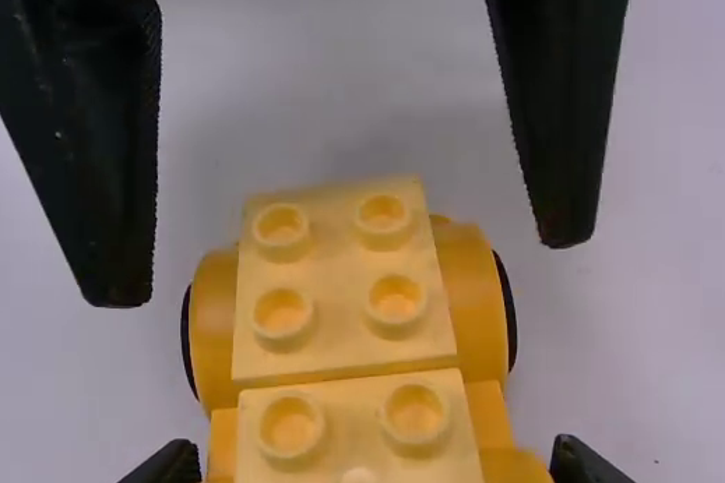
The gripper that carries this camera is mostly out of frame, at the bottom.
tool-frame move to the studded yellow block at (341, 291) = Left: 1 cm / up: 3 cm / forward: 1 cm.
